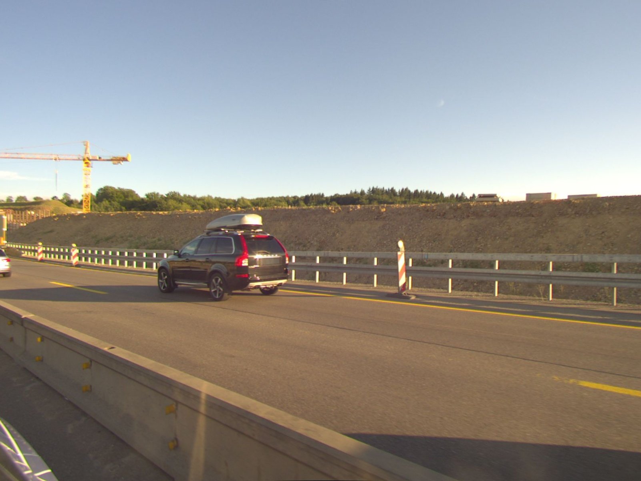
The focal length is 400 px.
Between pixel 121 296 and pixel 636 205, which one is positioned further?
pixel 636 205

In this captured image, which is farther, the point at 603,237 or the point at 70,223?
the point at 70,223

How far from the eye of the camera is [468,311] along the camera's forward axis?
8.62 meters

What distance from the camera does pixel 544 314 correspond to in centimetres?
818

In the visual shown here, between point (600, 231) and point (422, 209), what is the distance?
9049mm

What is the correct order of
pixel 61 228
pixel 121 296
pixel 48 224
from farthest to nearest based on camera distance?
1. pixel 48 224
2. pixel 61 228
3. pixel 121 296

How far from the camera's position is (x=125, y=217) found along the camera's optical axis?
51.4 metres

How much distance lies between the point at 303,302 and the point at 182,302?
331 centimetres

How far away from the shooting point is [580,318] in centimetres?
766

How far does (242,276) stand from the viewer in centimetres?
946

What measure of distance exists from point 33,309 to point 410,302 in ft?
30.3

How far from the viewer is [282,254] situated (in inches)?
349

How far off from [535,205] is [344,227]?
1065 centimetres

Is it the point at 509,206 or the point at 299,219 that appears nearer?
the point at 509,206

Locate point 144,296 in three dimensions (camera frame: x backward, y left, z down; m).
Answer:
(-12.16, 5.32, 1.65)

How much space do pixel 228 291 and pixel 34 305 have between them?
16.9ft

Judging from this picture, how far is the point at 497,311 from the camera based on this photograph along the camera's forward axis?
8.62 m

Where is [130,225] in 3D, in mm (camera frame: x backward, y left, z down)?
(-46955, 22111, -1653)

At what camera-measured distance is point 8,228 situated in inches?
1337

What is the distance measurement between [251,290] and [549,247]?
1268 cm

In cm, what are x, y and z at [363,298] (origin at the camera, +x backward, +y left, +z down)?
(-1084, -119, 153)

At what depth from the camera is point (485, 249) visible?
1755 cm

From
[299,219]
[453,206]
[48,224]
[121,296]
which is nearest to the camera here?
[121,296]
